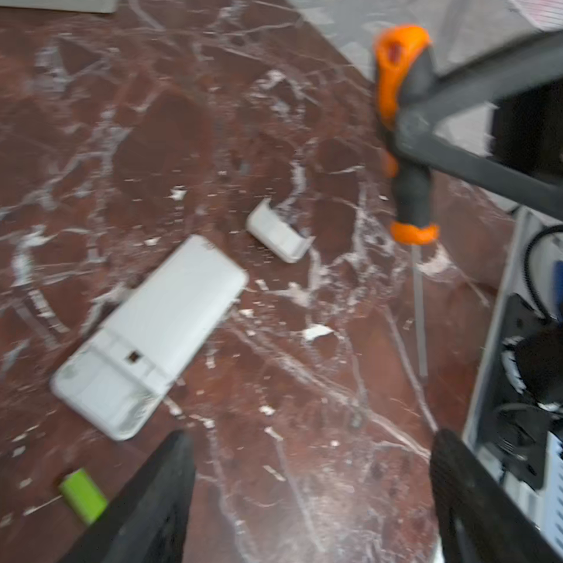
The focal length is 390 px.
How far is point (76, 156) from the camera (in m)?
0.30
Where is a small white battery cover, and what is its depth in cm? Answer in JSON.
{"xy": [278, 239], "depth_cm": 35.0}
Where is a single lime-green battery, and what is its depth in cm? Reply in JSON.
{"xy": [82, 497], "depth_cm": 19.6}
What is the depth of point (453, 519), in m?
0.08
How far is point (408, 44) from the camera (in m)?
0.14
